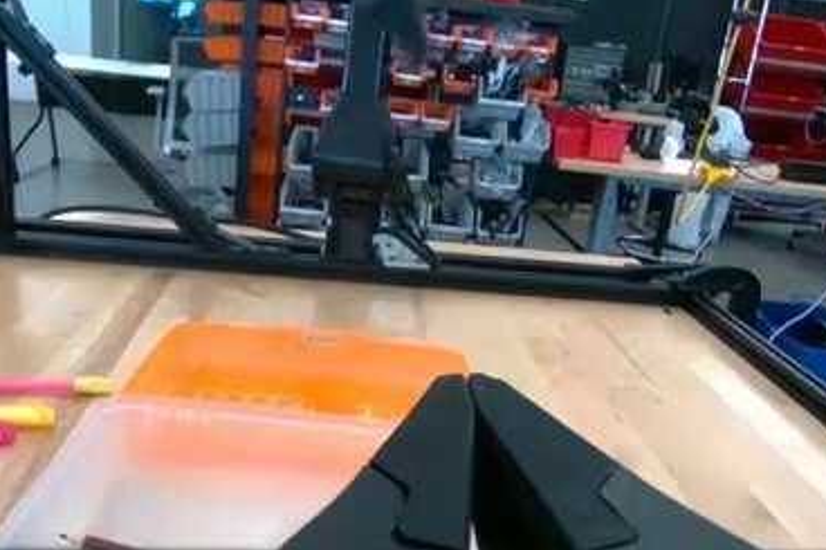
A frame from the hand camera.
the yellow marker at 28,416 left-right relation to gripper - left
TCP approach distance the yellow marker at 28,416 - 28.0 centimetres
